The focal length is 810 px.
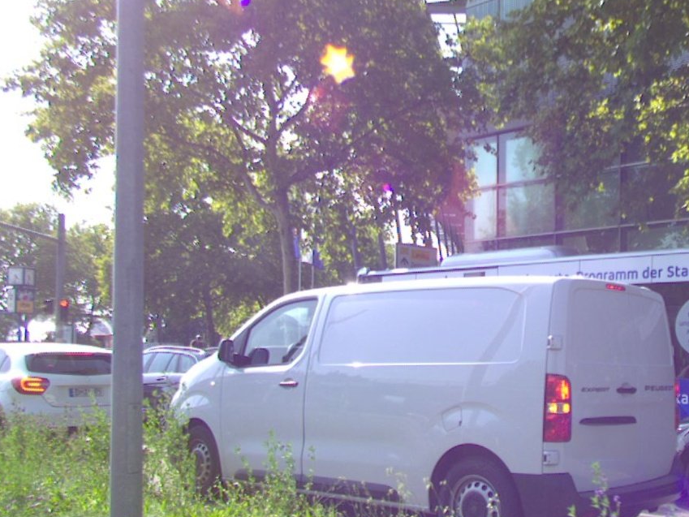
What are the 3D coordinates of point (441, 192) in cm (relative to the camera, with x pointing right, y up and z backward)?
(270, 176, -2222)

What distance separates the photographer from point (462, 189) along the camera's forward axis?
20648 mm

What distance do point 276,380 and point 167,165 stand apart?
2111cm

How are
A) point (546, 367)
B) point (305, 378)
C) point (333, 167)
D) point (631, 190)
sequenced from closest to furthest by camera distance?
point (546, 367)
point (305, 378)
point (631, 190)
point (333, 167)

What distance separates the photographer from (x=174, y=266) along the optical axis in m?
54.3

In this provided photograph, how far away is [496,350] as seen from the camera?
5.14m

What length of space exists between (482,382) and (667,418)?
58.8 inches

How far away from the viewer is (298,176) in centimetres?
2371

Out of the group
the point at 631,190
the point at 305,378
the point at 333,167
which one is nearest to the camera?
the point at 305,378

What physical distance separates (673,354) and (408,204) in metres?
19.1

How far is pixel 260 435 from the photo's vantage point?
6.75 metres

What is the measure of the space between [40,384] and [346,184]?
16207 mm

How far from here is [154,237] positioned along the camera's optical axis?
179 feet

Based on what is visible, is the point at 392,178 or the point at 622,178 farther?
the point at 392,178

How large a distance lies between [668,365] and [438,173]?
17.7 meters

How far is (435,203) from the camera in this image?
2638 centimetres

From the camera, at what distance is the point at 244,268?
2146 inches

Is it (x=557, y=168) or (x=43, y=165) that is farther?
(x=43, y=165)

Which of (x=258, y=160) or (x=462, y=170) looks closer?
(x=462, y=170)

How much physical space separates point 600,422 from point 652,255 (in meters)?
6.05

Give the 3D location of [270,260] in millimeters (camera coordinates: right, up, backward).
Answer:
(-4855, -210, -57582)

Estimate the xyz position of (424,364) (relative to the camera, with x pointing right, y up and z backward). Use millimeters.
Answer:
(554, -712, -5557)

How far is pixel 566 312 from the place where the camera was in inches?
194
